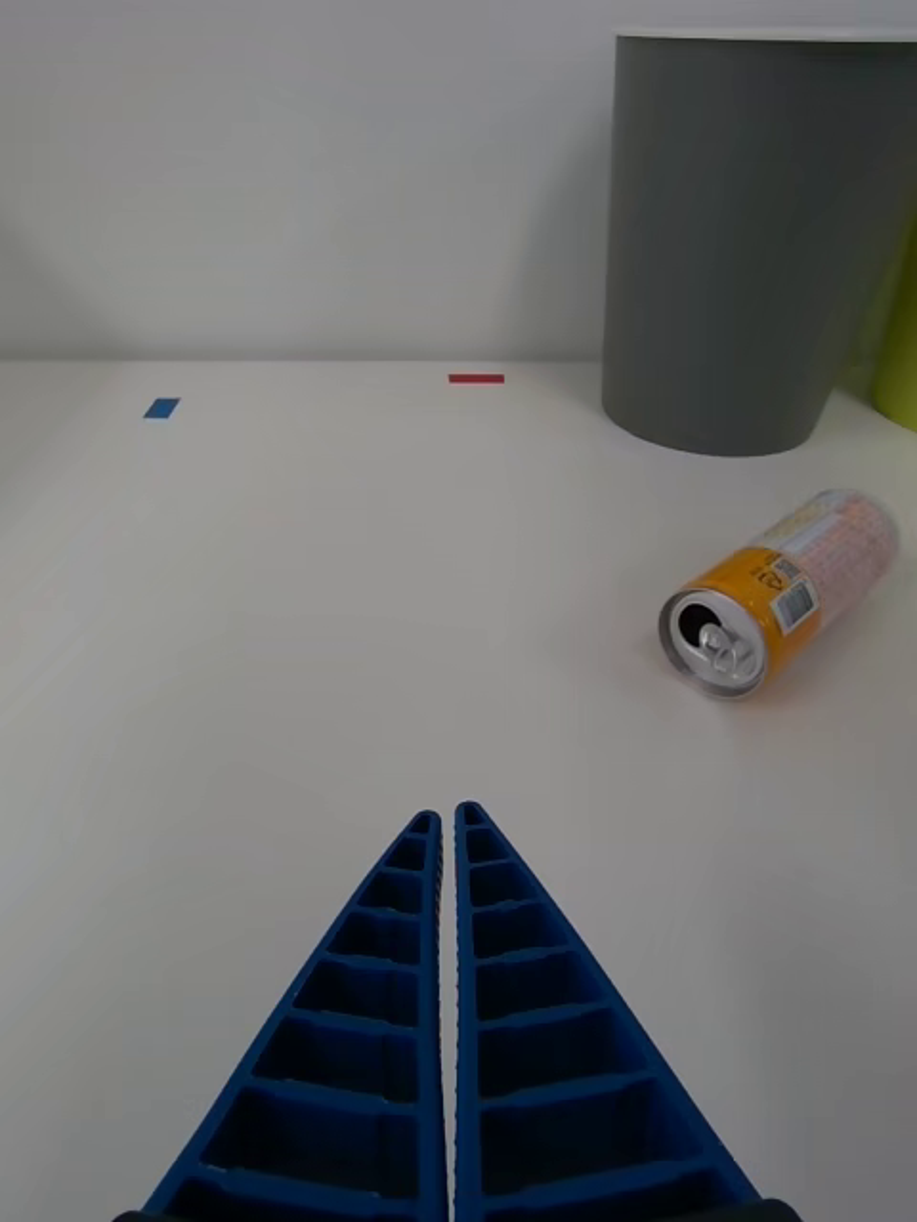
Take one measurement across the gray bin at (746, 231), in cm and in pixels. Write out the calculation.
Physical size ~ 22.9 cm
Opposite edges: (752, 453), (769, 43)
Apparent size = sqrt((769 - 752)**2 + (453 - 43)**2) = 410 px
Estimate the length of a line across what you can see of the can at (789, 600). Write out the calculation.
Physical size ~ 4.7 cm
Opposite edges: (749, 546), (816, 635)
Apparent size = sqrt((816 - 749)**2 + (635 - 546)**2) = 111 px
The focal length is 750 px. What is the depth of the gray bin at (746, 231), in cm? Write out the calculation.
Depth = focal length * physical size / apparent size = 750 * 22.9 / 410 = 41.9 cm
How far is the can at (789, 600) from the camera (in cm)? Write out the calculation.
Depth = focal length * physical size / apparent size = 750 * 4.7 / 111 = 31.8 cm
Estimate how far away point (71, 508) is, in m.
0.45
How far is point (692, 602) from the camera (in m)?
0.32
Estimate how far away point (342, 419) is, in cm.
55.3
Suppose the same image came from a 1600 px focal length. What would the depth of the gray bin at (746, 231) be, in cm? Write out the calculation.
Depth = focal length * physical size / apparent size = 1600 * 22.9 / 410 = 89.4 cm
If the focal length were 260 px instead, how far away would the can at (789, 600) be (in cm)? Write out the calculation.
Depth = focal length * physical size / apparent size = 260 * 4.7 / 111 = 11.0 cm
